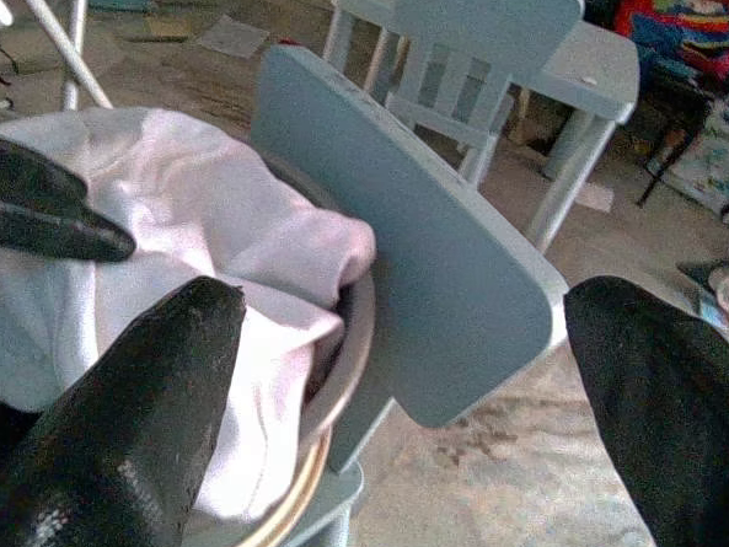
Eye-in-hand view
I'm trying to figure out if the basket at (346, 379) or point (101, 280) is closer to the camera. Which?
Answer: point (101, 280)
Give me the range from the camera to point (164, 267). Report lengths in inches.
Answer: 9.3 inches
How far does point (221, 191) lie from the point of view of this shot? Report lengths in inches.
Answer: 12.8 inches
Point (471, 33) or point (686, 401), farther from camera?
Answer: point (471, 33)
What's the z-distance of point (350, 387) from the camera? Report lengths in inches.
Answer: 11.3 inches
Tell me the distance from the viewpoint to point (287, 262). Report lengths in inches.
Answer: 12.0 inches
